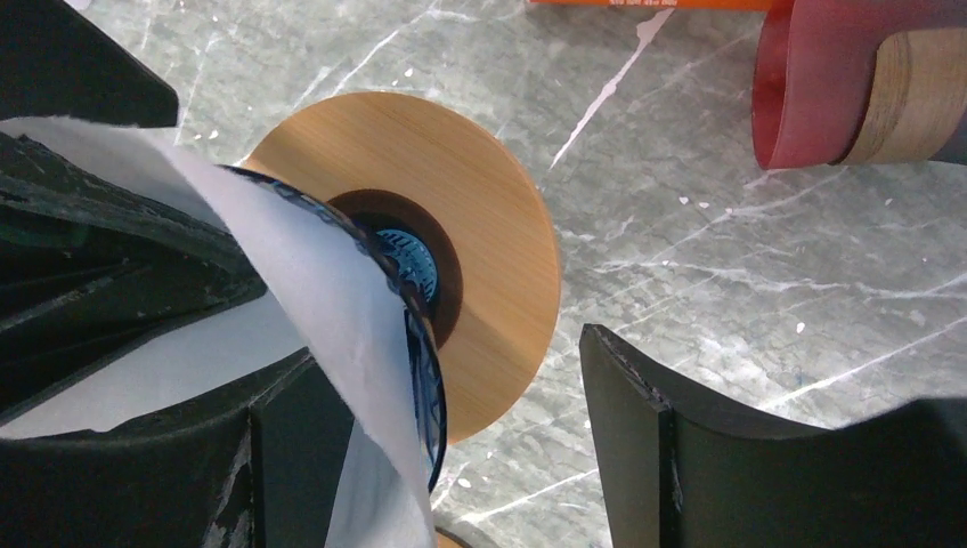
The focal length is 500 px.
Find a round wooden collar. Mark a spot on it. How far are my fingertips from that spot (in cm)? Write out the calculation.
Where the fingertips would meet: at (473, 334), depth ≈ 14.9 cm
Round wooden collar: at (381, 153), depth ≈ 15.5 cm
Forward = object depth − fingertip depth = 15.5 − 14.9 = 0.6 cm
Right of the fingertips ≈ -2.9 cm
Down from the fingertips ≈ -5.6 cm
Distance = √(forward² + right² + down²) = √(0.6² + (-2.9)² + (-5.6)²) = 6.3 cm
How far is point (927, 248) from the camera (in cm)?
24.7
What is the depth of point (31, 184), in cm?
7.1
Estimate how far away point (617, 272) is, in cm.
28.5
